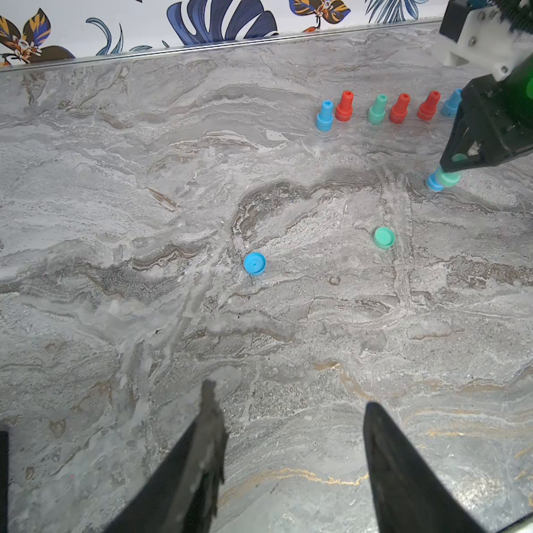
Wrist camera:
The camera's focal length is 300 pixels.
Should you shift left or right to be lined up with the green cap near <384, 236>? right
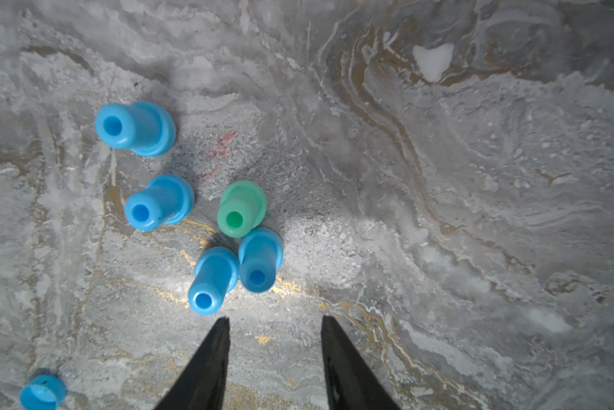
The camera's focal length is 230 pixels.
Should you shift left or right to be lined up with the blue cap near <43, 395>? left
